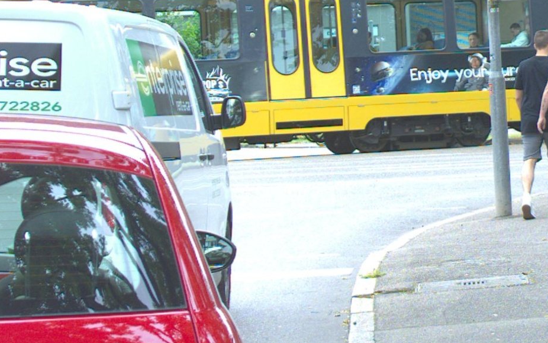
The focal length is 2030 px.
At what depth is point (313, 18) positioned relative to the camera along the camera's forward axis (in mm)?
37986

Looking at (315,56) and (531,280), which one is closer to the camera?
(531,280)

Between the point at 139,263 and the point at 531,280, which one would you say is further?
the point at 531,280

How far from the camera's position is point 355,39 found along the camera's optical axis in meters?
35.9

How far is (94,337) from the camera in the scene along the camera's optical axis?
4297 mm

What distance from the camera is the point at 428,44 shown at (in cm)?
3698

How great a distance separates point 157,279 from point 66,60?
4688mm

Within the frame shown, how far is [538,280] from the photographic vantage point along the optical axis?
44.7 ft

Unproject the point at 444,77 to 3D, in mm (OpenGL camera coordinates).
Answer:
(3063, 1669, -36335)

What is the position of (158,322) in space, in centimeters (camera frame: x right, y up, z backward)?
(-24, -31, -427)

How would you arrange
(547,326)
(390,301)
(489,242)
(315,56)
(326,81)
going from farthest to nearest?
(315,56) → (326,81) → (489,242) → (390,301) → (547,326)

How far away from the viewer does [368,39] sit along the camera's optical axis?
3597 centimetres

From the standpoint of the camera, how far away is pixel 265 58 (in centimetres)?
3546

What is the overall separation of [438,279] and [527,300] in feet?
5.13

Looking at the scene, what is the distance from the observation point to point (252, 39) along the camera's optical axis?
116 feet

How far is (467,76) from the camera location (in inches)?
1437

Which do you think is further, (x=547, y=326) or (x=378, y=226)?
(x=378, y=226)

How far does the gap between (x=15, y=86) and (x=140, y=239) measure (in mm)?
4671

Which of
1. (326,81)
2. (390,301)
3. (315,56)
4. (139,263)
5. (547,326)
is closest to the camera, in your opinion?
(139,263)

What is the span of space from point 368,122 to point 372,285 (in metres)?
21.3

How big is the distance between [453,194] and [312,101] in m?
11.2

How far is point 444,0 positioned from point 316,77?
2795mm

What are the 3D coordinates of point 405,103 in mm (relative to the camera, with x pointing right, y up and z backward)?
(2354, 1197, -36158)
